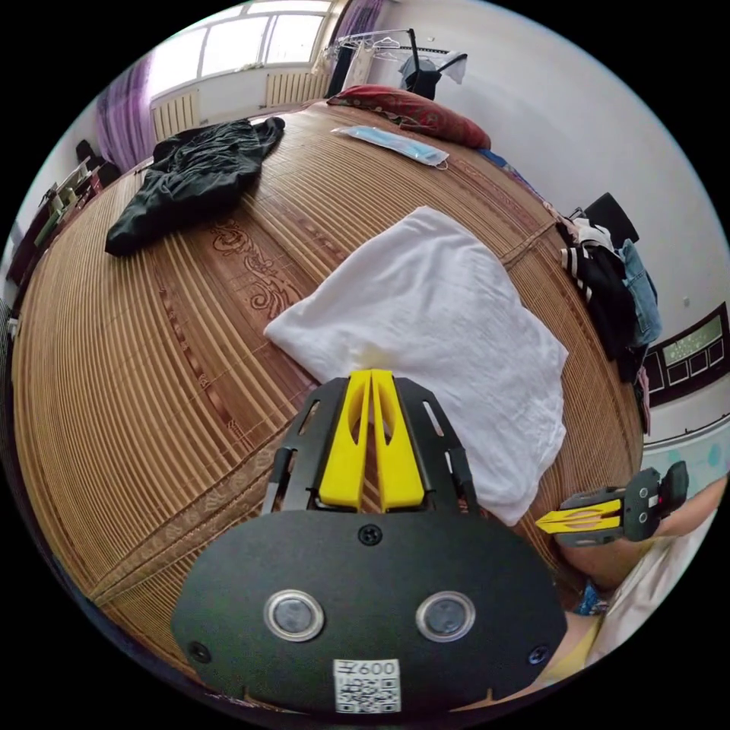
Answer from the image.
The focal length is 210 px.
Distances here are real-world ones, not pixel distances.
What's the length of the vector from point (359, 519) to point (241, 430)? 165 mm
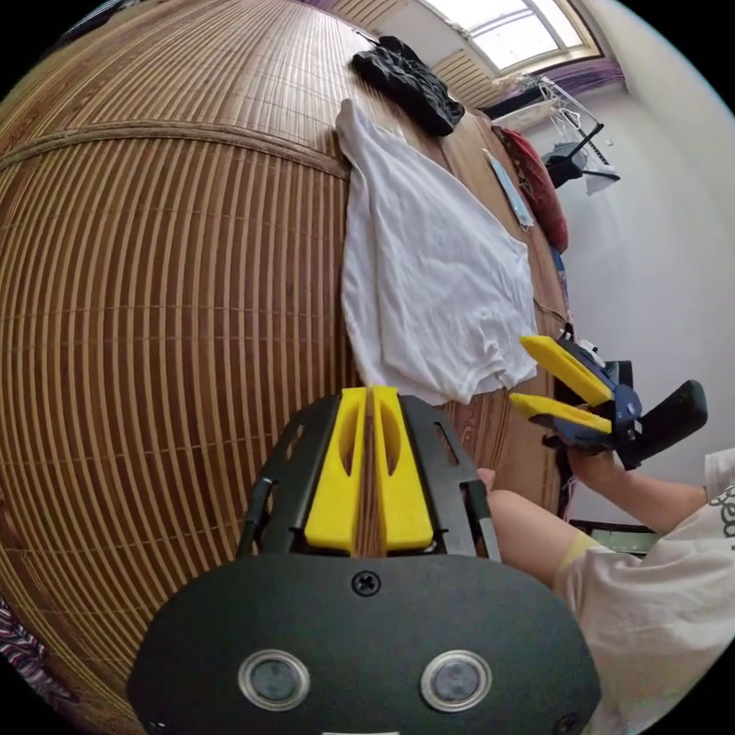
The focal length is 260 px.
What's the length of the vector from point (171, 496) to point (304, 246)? 240 mm
